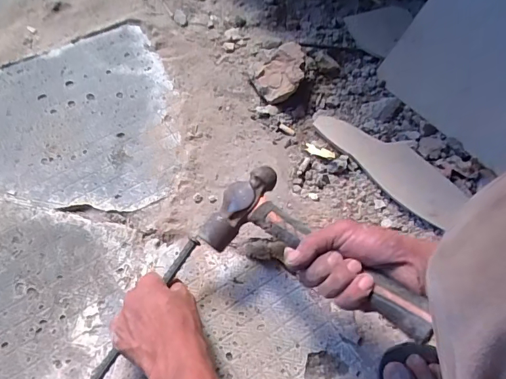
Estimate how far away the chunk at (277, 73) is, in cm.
69.7
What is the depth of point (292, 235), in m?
0.409
